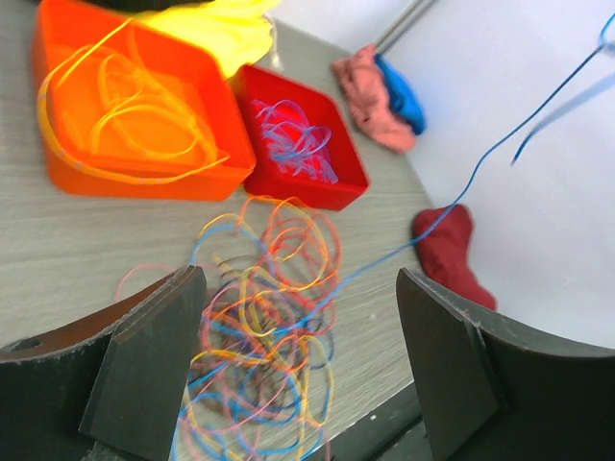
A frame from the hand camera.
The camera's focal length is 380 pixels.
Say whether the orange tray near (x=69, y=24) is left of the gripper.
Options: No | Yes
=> Yes
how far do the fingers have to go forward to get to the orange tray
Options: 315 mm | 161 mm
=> 315 mm
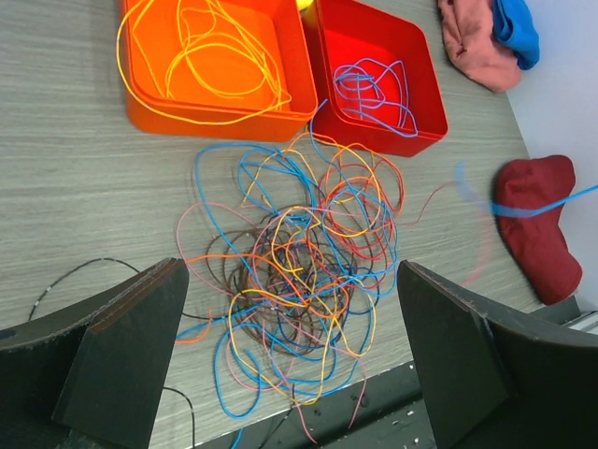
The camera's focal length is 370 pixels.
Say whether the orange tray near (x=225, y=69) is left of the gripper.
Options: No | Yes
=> Yes
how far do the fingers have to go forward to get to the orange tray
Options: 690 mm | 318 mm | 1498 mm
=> 318 mm
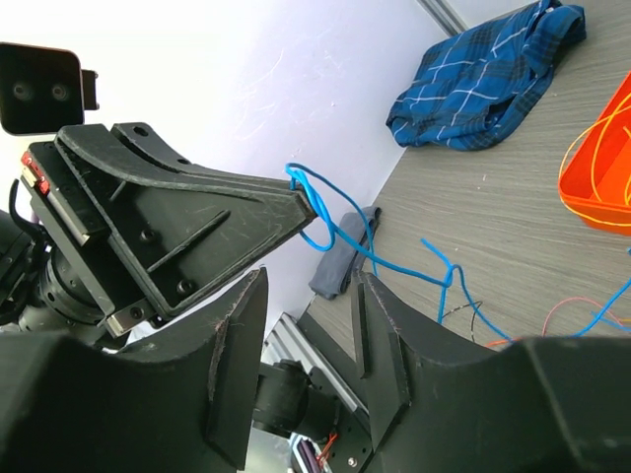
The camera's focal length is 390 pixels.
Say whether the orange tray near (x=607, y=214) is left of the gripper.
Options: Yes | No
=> No
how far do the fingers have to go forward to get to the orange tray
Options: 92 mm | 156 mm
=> 156 mm
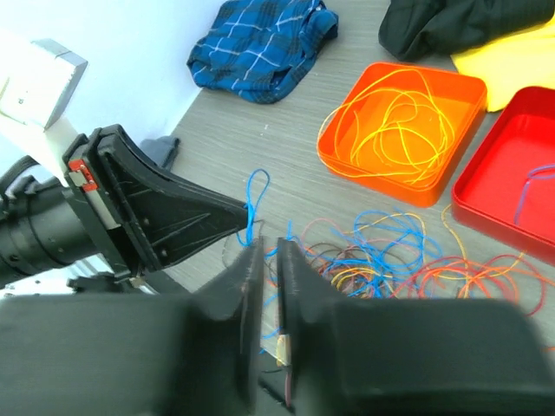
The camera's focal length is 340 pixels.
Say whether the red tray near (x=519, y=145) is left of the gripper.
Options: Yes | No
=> No
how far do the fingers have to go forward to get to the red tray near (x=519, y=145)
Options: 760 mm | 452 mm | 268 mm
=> 268 mm
